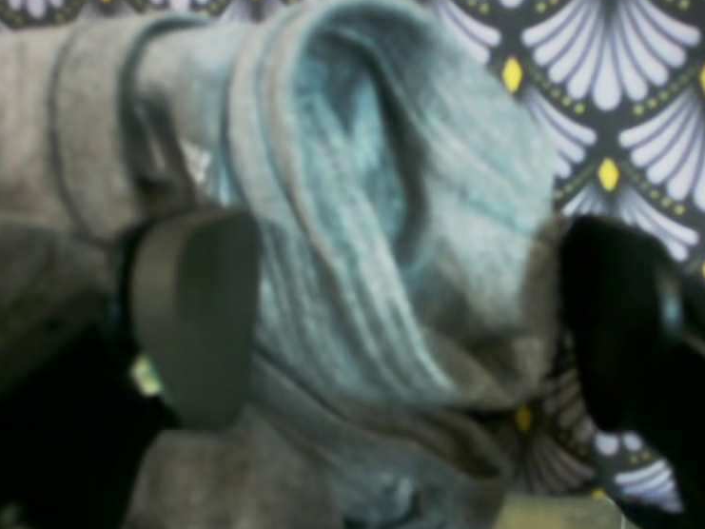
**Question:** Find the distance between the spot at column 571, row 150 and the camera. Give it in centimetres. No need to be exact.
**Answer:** 11 cm

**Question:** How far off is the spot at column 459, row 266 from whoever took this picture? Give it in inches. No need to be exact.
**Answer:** 4 in

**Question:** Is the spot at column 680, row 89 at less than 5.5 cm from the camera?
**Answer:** No

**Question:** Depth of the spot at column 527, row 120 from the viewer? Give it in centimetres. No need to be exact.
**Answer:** 10 cm

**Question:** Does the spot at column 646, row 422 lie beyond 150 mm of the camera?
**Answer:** No

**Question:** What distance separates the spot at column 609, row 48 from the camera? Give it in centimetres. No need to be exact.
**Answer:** 10 cm

